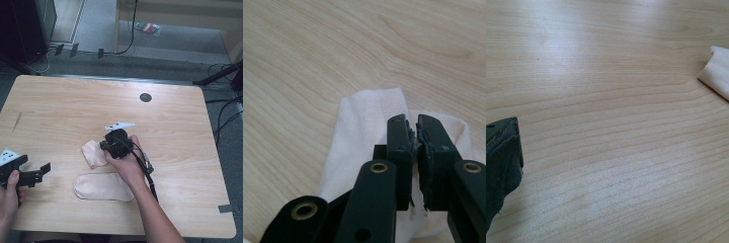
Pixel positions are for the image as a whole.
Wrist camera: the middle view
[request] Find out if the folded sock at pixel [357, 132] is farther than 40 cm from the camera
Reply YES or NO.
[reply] NO
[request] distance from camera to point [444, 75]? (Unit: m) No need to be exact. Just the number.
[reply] 0.16
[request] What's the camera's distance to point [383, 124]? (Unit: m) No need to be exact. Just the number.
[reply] 0.14
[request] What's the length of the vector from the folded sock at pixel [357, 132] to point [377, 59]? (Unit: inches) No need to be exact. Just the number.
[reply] 3
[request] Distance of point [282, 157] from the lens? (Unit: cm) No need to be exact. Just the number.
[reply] 18
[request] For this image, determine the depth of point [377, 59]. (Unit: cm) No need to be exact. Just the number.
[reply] 19
